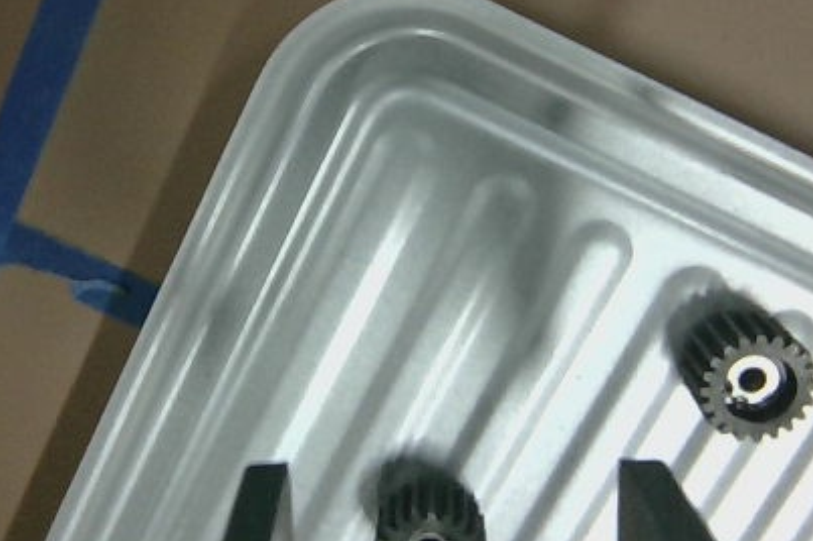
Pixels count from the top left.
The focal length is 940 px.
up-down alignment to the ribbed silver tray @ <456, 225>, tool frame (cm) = 4.6 up
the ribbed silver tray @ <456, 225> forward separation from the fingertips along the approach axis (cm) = 2.0
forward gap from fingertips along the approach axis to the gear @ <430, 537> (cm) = 2.0
